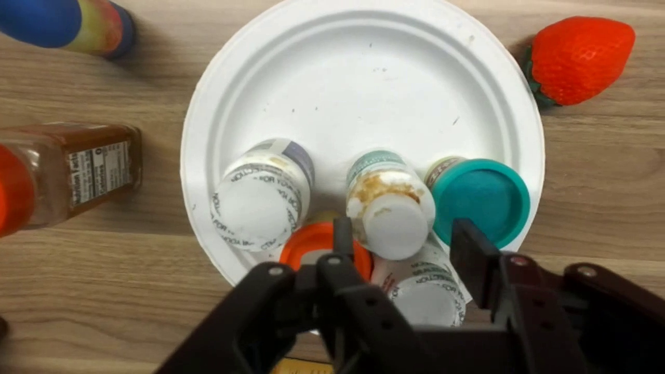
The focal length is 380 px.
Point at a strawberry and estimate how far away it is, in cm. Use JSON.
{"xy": [580, 48], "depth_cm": 18.9}
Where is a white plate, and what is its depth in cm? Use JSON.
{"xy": [349, 76], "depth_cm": 23.3}
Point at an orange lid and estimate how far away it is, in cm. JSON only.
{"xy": [17, 188], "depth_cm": 15.3}
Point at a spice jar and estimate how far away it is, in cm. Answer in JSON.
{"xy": [70, 162], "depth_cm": 18.2}
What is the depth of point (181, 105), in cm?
24.2
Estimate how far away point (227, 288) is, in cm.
27.4
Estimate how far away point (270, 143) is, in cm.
21.5
